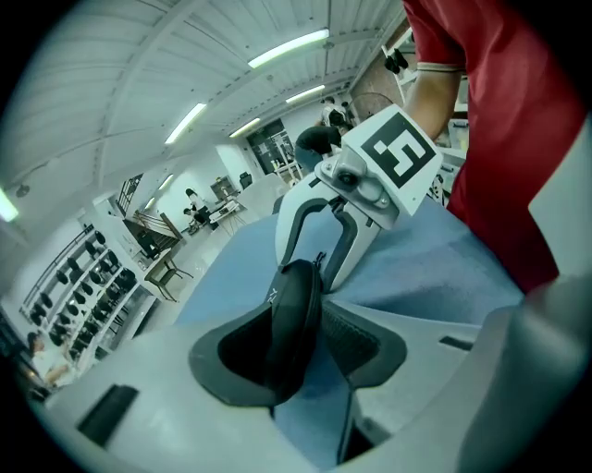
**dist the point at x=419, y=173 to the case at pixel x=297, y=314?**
164 mm.

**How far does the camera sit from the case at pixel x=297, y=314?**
110 mm.

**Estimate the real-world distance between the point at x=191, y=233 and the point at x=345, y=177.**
5980 mm.

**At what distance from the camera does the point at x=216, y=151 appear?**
3845 mm.

